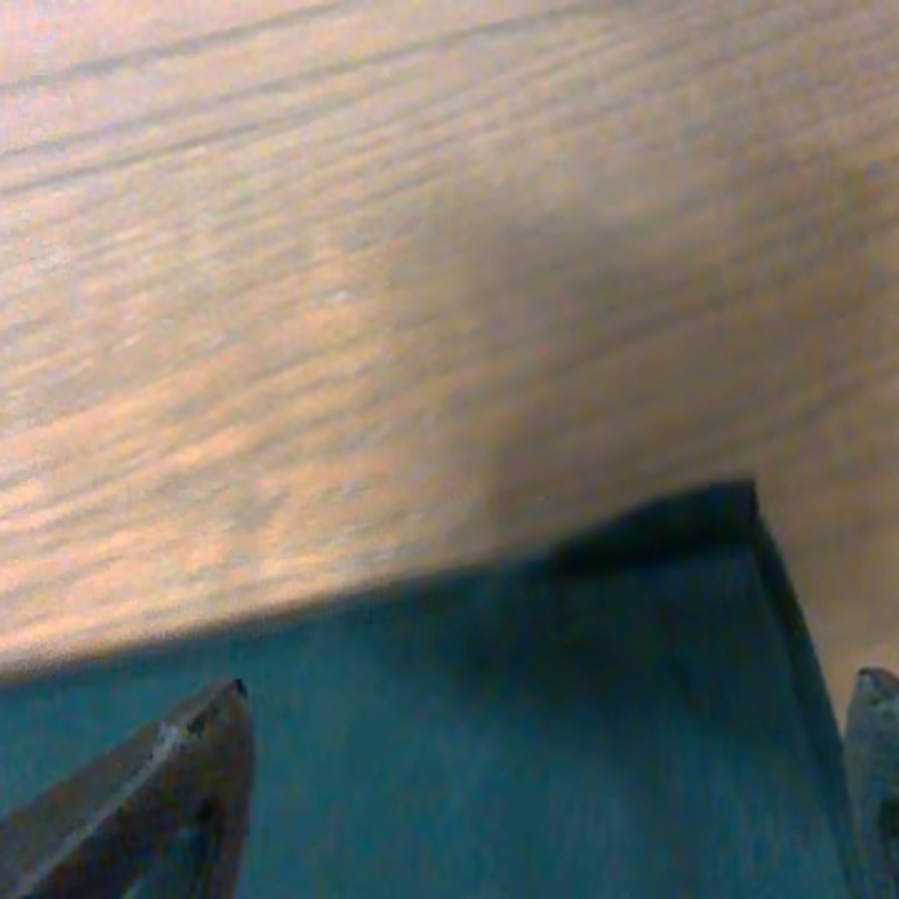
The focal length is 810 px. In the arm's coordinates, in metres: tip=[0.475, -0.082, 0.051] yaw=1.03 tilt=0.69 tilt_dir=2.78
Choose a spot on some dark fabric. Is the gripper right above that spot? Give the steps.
Dark fabric: at (545, 732)
Where the gripper would land: (588, 708)
Error right in the picture ≈ -0.008 m
Error up in the picture ≈ -0.005 m
Picture right, in the arm's axes = (cos(yaw), sin(yaw)) = (cos(1.03), sin(1.03)) = (0.515, 0.857)
Picture up, in the arm's axes = (-sin(yaw), cos(yaw)) = (-0.857, 0.515)
Move = error right × picture right + error up × picture up = -0.008 × (0.515, 0.857) + (-0.005) × (-0.857, 0.515) = (0.000, -0.009) m
Goal = tip + move = (0.475, -0.082) + (0.000, -0.009) = (0.475, -0.091) m
Length of the move = √(0.000² + (-0.009)²) = 0.009 m
Lined up (within 0.02 m)? 0.009 < 0.02, so yes
